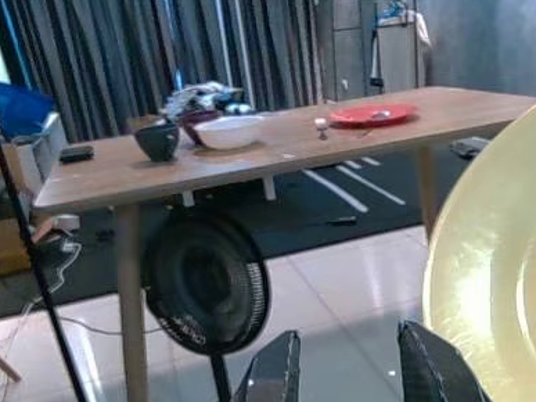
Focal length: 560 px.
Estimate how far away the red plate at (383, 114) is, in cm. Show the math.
True size ~ 17.6 cm
Opposite edges: (331, 118), (414, 112)
Apparent size = sqrt((414 - 331)**2 + (118 - 112)**2) = 83 px
Distance = focal length * true size / apparent size = 560 * 17.6 / 83 = 118.7 cm
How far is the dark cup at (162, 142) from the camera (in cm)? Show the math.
True size ~ 7.6 cm
Opposite edges: (137, 142), (177, 142)
Apparent size = 177 - 137 = 40 px
Distance = focal length * true size / apparent size = 560 * 7.6 / 40 = 106.4 cm
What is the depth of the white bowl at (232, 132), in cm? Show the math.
True size ~ 12.2 cm
Opposite edges: (200, 134), (259, 131)
Apparent size = sqrt((259 - 200)**2 + (134 - 131)**2) = 59 px
Distance = focal length * true size / apparent size = 560 * 12.2 / 59 = 115.8 cm
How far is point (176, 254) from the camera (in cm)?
111.2
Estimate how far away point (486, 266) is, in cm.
22.0
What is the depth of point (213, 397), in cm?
143.3
